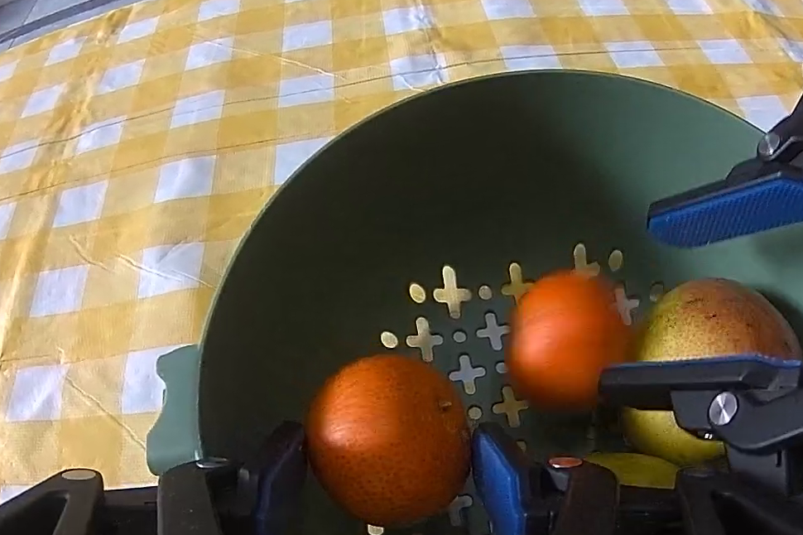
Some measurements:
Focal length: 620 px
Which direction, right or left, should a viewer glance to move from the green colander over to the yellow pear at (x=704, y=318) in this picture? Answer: right
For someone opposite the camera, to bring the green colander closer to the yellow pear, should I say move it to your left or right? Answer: left
